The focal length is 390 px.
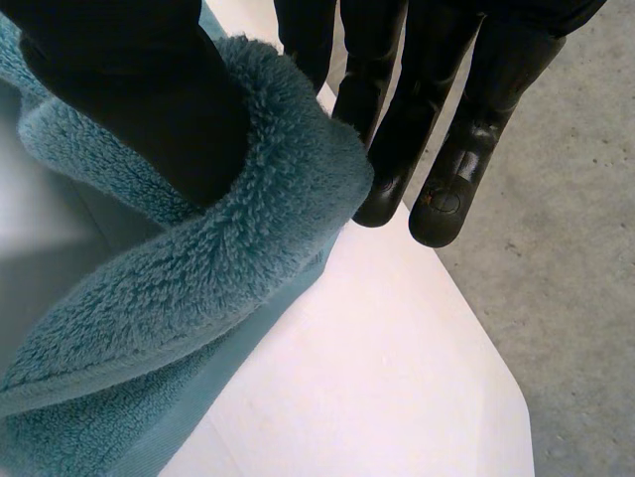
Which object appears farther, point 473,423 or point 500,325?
point 500,325

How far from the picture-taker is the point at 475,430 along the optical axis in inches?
16.76

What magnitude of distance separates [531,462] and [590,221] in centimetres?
34.7

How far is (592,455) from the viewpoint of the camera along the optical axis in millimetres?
623

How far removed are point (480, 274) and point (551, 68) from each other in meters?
0.320

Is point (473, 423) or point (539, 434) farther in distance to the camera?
point (539, 434)

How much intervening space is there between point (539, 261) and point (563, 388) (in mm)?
212

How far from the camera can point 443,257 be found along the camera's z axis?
0.661 metres

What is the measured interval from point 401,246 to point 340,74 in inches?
13.07

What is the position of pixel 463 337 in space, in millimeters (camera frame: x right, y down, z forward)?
(214, 146, 557)

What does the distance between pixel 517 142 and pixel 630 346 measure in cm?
34.2

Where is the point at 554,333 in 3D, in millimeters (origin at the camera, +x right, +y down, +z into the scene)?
(379, 154, 611)

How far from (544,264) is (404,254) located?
9.37 inches

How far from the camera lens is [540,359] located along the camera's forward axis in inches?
24.71

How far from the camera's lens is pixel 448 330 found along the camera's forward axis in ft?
1.719

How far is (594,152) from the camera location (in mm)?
541

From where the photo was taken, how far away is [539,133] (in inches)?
22.24

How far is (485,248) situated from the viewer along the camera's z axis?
2.066 feet

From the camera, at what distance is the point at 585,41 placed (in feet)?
1.708

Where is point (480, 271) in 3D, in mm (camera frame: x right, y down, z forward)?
(274, 60, 640)

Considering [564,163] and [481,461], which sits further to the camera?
[564,163]
